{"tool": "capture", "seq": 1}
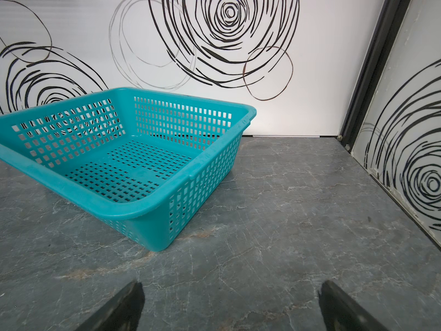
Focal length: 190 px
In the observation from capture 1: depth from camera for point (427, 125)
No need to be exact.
28cm
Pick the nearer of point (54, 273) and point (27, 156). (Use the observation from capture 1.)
point (54, 273)
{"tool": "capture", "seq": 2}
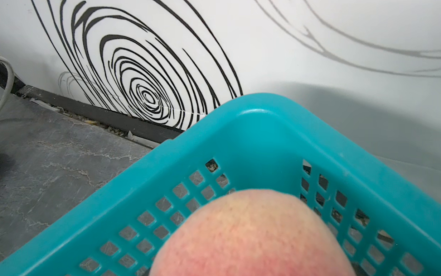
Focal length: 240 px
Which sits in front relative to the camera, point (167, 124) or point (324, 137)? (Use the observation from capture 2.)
point (324, 137)
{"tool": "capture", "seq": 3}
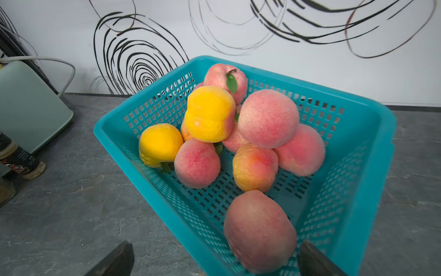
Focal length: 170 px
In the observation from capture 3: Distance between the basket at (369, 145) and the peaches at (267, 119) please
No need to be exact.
11cm
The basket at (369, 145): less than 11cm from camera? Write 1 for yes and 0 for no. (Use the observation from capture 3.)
0
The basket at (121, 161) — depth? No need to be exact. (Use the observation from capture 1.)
39cm
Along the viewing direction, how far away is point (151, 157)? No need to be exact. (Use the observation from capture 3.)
28cm
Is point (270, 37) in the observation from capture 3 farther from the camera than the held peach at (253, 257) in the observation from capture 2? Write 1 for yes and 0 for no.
1
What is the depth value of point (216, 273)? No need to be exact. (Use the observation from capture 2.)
6cm
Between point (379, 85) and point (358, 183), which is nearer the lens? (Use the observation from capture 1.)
point (358, 183)
